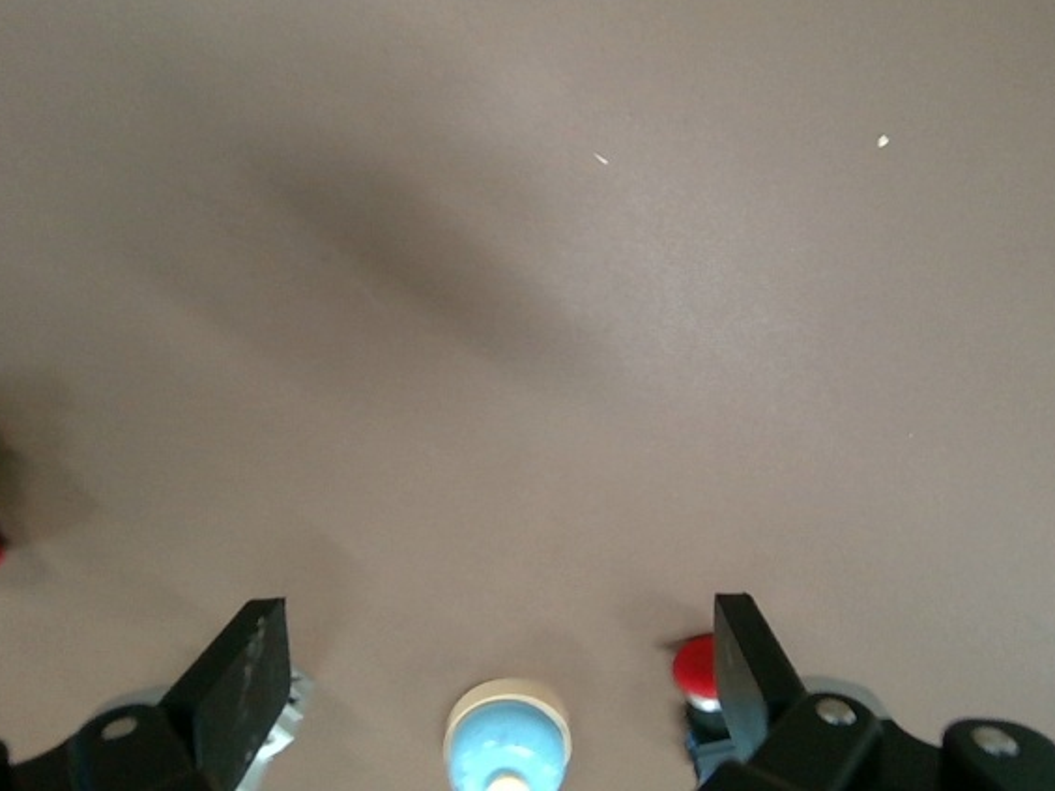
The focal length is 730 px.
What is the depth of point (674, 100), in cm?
31.7
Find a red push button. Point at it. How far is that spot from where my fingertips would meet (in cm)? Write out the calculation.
Where the fingertips would meet: at (500, 608), depth ≈ 16.4 cm
Red push button: at (693, 662), depth ≈ 35.4 cm
Ahead = object depth - fingertip depth = 35.4 - 16.4 = 19.0 cm
Right of the fingertips ≈ 8.2 cm
Down from the fingertips ≈ 9.7 cm
Distance = sqrt(ahead^2 + right^2 + down^2) = sqrt(19.0^2 + 8.2^2 + 9.7^2) = 22.9 cm
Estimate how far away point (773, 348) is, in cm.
34.2
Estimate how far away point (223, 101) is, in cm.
30.9
